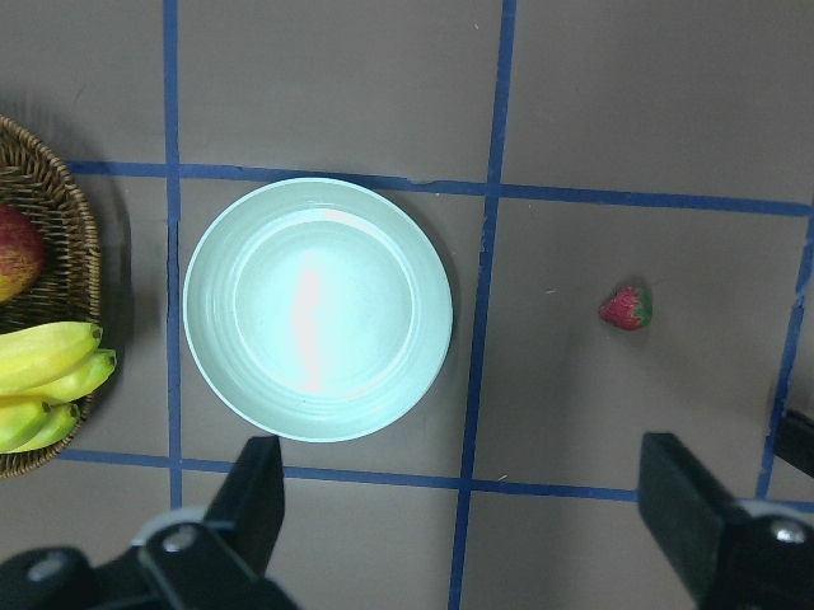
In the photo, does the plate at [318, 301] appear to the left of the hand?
Yes.
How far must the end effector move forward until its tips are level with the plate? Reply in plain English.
The fingertips would draw level with the plate after a forward move of 11.6 inches.
